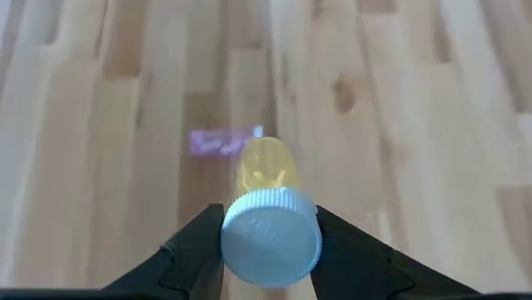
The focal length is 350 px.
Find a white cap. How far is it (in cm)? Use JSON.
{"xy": [271, 243], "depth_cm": 8.8}
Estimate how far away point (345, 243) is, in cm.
7.9
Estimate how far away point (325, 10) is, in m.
0.367
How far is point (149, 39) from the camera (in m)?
0.358
